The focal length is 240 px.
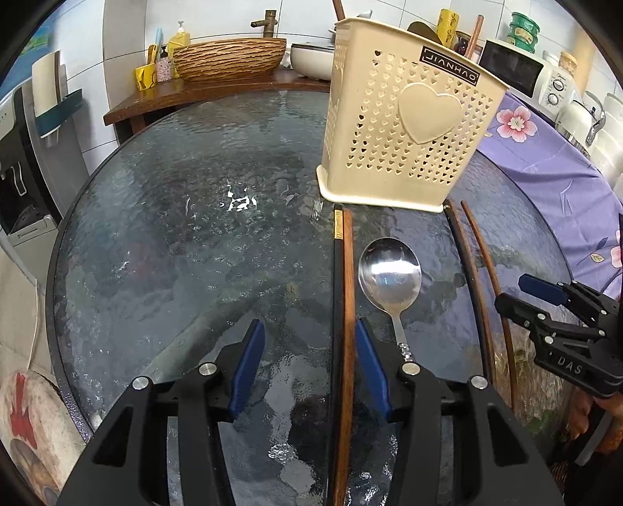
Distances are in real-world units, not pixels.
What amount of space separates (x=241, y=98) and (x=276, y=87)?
0.651 ft

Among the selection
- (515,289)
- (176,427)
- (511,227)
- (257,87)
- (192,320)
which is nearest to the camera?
(176,427)

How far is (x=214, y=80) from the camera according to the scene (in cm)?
51.6

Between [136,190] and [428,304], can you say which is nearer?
[428,304]

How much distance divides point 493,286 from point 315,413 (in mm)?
187

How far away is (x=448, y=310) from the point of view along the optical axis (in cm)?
15.4

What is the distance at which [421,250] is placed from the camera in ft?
0.617

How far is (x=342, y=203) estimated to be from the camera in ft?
0.687

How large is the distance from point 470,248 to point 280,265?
0.175 meters

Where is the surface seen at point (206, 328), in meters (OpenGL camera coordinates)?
(-0.061, -0.039, -0.127)

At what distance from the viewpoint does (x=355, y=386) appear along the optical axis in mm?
117

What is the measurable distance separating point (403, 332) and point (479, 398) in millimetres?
83

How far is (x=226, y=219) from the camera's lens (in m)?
0.182

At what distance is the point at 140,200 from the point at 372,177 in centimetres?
22.1

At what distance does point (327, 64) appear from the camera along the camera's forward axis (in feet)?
1.754

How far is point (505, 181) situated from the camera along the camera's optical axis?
0.360 metres

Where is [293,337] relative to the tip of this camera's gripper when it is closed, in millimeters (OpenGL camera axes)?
(-10, -8, -1)

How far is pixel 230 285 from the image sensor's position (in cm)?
14.7

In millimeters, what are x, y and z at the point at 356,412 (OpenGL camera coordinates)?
(24, -80, -108)

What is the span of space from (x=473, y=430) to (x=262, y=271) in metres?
0.144

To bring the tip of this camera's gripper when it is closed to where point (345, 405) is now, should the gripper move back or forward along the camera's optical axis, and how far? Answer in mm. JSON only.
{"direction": "back", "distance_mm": 24}

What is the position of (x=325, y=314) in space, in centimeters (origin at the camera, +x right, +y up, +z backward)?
(0.9, -3.2, -14.3)

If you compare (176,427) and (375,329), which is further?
(375,329)

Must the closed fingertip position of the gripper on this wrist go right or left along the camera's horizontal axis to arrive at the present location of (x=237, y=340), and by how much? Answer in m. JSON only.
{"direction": "left", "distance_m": 0.041}

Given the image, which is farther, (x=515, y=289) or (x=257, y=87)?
(x=257, y=87)

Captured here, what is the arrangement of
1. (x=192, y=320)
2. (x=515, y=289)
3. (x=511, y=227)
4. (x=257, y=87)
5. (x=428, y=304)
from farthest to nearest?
(x=257, y=87) → (x=511, y=227) → (x=515, y=289) → (x=428, y=304) → (x=192, y=320)

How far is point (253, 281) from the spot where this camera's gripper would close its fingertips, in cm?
4.8
